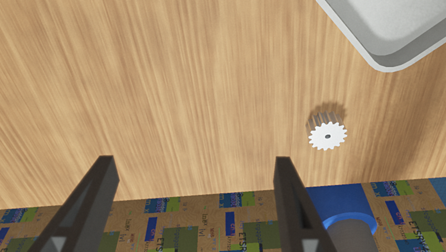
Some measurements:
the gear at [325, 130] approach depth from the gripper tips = 240 mm
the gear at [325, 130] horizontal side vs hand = right
